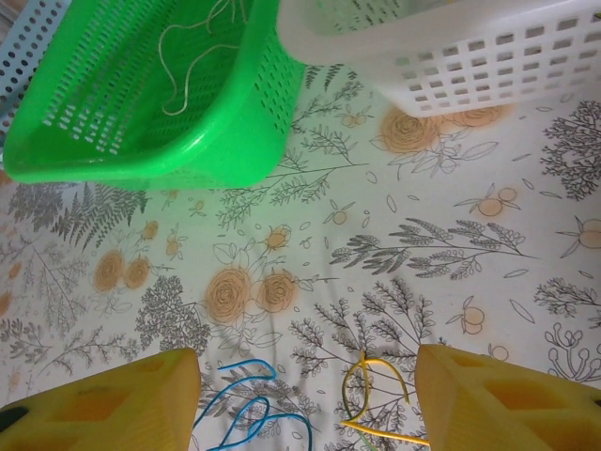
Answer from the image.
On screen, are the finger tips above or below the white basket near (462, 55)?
below
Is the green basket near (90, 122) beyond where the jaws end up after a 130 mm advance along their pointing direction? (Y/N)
Y
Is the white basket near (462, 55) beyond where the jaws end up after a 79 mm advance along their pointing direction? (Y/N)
Y
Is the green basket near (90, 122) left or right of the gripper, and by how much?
left: 209 mm
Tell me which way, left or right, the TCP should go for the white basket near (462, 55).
right
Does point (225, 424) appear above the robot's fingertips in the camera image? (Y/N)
N
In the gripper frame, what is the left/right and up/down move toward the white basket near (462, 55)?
right: 70 mm / up: 72 mm
